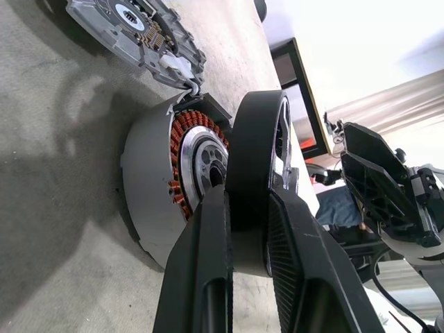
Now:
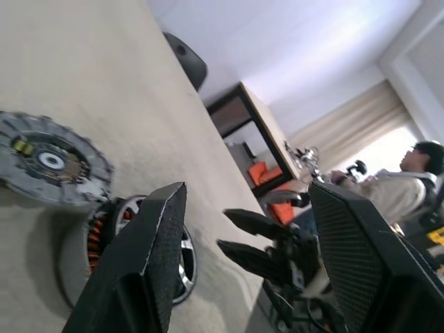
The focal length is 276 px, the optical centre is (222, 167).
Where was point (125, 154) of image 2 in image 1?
hidden
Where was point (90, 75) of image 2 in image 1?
out of view
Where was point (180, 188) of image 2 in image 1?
on the gripper
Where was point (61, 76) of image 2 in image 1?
out of view
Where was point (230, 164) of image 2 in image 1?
hidden
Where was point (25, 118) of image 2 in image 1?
out of view
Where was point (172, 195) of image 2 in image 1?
on the gripper
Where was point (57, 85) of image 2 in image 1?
out of view
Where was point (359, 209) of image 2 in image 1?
on the gripper
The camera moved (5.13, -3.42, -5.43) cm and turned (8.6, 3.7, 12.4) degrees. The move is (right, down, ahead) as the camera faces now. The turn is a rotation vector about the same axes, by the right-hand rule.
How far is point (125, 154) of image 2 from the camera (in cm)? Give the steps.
Match in image 1: hidden, so can't triangulate
Depth by eye ≈ 28.7 cm
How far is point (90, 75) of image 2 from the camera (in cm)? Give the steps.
Match in image 1: out of view, so can't triangulate
Depth by eye ≈ 30.7 cm
